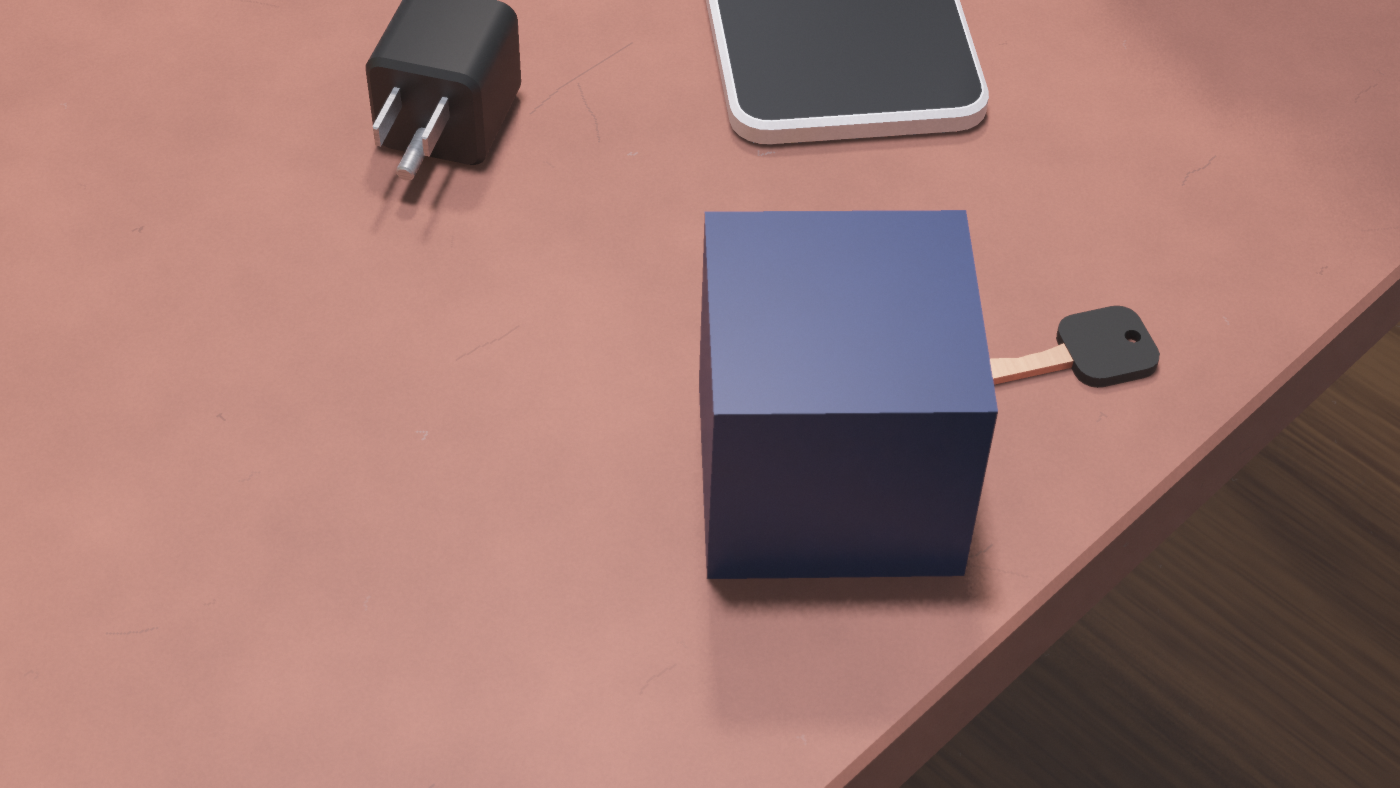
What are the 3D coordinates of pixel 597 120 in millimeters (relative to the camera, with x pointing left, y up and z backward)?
(27, 72, -550)

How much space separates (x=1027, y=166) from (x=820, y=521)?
146 mm

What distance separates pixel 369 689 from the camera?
0.44 m

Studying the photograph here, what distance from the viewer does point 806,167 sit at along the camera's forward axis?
54.0 cm

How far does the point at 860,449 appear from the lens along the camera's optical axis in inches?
16.64

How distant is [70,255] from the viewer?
0.51 metres

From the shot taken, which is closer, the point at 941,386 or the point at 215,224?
the point at 941,386

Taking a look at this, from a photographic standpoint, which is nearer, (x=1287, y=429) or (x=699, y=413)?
(x=699, y=413)

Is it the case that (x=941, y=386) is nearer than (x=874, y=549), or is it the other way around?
(x=941, y=386)

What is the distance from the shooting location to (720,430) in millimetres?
417

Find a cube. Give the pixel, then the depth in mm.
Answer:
[842,394], 417 mm

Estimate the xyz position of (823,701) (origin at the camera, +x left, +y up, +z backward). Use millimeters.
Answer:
(-26, -64, -437)

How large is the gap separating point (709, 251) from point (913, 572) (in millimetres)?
84

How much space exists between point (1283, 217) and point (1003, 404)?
0.10 meters

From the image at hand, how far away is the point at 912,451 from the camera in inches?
16.68

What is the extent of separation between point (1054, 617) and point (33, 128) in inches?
11.39

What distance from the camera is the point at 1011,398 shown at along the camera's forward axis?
49.1 centimetres

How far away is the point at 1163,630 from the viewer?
4.163ft
